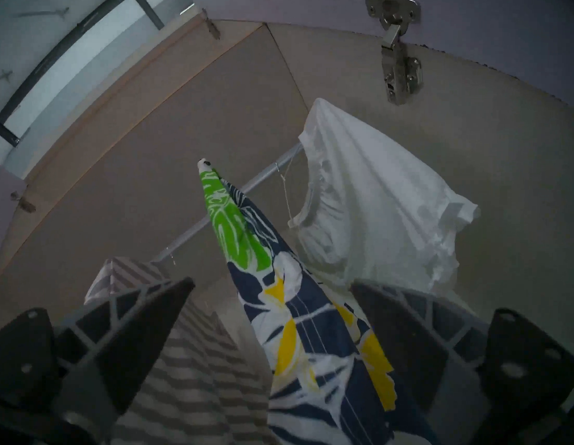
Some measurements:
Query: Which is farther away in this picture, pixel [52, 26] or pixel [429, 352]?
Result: Pixel [52, 26]
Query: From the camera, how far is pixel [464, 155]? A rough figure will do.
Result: 247 millimeters
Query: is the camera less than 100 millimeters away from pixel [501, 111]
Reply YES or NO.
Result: NO
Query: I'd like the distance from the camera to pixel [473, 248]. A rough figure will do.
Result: 352 millimeters
